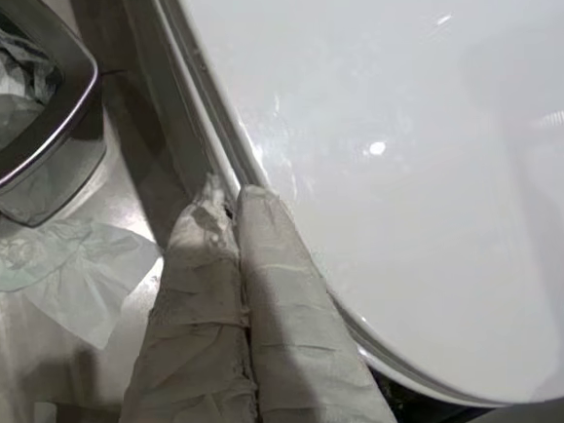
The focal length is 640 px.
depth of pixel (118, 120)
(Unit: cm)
90.1 centimetres

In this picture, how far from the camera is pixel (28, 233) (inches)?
33.0 inches

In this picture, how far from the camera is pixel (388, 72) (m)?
0.475 metres

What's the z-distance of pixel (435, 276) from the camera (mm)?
466 millimetres

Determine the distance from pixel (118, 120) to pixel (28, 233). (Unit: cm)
20.8 centimetres

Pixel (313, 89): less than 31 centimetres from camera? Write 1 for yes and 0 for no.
0

